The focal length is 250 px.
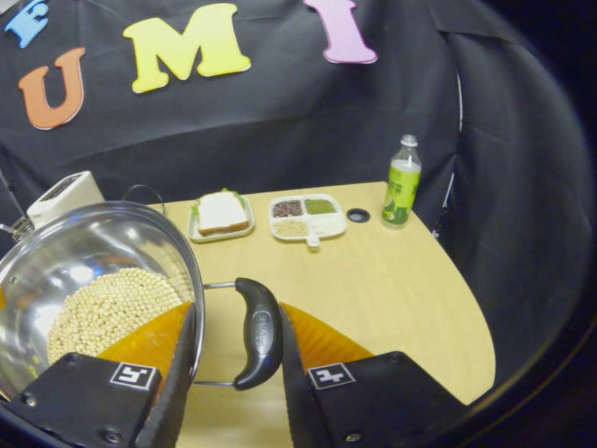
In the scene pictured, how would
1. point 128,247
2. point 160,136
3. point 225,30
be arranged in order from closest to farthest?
1. point 128,247
2. point 225,30
3. point 160,136

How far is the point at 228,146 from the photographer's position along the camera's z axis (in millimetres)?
676

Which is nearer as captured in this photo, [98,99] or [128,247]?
[128,247]

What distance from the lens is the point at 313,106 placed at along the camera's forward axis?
64.6 cm

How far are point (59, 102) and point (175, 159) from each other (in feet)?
1.626

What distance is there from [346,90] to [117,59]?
71.5cm

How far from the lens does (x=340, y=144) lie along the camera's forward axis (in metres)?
0.734

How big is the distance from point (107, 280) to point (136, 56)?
72.7 cm

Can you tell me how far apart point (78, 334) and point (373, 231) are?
0.531 meters

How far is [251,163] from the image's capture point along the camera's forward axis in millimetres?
724

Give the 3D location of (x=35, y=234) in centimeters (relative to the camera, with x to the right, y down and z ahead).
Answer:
(-27.4, 2.0, 14.2)

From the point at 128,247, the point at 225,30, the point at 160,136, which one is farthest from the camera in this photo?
the point at 160,136

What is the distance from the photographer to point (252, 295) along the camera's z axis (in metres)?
0.126

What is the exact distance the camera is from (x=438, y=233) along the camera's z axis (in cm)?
103.5

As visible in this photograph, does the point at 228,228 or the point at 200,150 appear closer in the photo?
the point at 228,228

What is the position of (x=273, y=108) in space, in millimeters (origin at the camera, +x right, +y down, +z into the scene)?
(-55, -375, 631)

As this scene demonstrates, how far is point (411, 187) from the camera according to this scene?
1.451ft

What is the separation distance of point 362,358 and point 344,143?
74.7 centimetres

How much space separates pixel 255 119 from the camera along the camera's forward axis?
2.107 feet

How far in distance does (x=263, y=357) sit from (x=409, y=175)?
17.21 inches

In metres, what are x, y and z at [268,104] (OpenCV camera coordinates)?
(-0.066, -0.389, 0.621)

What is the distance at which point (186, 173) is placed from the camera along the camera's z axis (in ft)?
2.296
